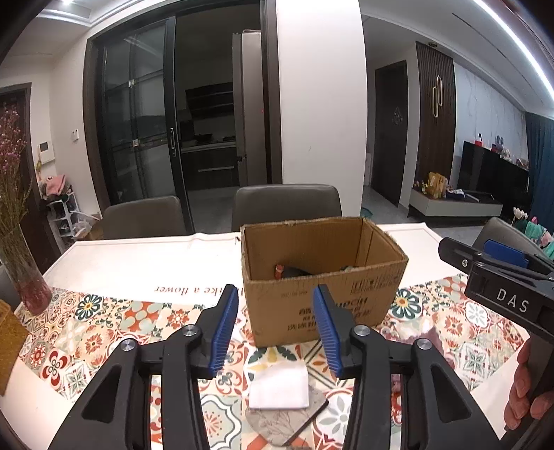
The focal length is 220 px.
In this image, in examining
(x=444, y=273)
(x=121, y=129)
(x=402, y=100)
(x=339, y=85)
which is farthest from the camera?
(x=402, y=100)

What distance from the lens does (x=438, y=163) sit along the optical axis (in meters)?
2.132

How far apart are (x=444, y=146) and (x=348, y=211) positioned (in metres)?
1.897

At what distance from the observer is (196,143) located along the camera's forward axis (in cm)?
323.5

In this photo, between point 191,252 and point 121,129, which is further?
point 121,129

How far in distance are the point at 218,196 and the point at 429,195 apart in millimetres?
2862

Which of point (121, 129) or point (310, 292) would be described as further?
point (121, 129)

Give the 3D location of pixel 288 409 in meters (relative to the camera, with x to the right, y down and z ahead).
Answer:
(0.016, 0.234, 0.202)

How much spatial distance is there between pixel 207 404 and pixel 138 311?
0.261 m

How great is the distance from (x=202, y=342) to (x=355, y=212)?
1.639 m

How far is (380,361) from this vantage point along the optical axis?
59mm

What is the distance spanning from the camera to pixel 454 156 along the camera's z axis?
6.808 feet

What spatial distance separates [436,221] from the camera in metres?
2.110

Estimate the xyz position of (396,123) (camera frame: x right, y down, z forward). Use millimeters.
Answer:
(1707, -1474, 2521)

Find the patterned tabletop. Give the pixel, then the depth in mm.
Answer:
(101, 327), 311 mm

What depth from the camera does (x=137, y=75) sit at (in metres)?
1.085

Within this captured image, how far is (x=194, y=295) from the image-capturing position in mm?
425

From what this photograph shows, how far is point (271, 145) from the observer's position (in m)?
1.342
